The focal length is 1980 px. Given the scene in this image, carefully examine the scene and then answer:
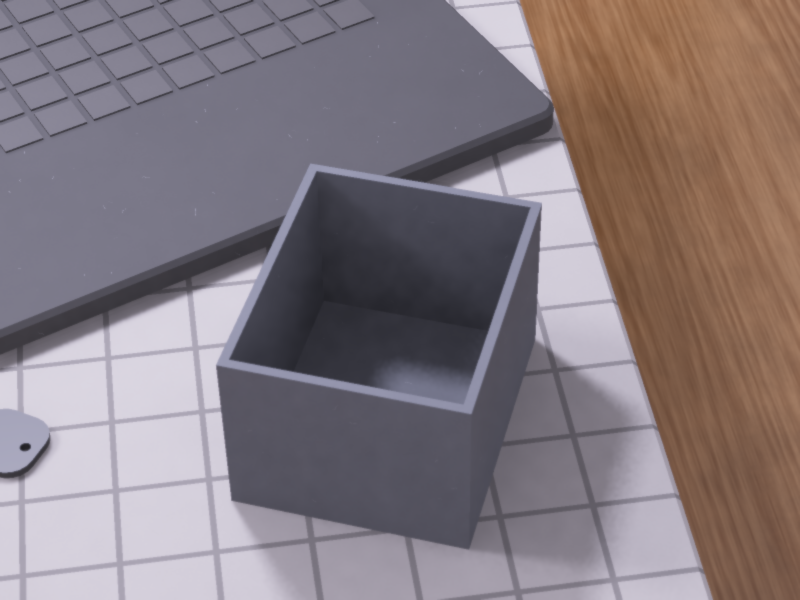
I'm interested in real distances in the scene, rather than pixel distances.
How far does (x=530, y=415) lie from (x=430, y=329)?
0.053 meters

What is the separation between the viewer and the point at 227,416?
63.5 centimetres

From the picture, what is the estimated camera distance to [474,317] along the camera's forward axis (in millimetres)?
714

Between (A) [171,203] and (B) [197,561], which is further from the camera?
(A) [171,203]

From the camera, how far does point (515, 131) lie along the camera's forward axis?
0.787 m

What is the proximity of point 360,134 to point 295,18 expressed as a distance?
8.3 centimetres

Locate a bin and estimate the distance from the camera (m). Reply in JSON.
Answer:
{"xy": [386, 325], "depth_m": 0.720}

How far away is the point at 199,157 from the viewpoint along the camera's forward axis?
77.5 centimetres

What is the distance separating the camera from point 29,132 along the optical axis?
78.5 centimetres

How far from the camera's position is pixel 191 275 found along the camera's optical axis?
0.740 m

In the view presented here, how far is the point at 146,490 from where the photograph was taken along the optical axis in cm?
66.9

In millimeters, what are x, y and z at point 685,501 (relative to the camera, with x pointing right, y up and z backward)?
(216, -152, -1497)

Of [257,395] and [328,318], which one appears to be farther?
[328,318]

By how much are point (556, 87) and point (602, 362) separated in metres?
1.173

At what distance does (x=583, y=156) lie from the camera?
70.33 inches

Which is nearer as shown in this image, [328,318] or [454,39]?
[328,318]

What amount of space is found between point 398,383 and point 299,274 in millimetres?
53

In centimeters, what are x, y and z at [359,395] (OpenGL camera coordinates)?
(-1.3, -2.9, -61.1)
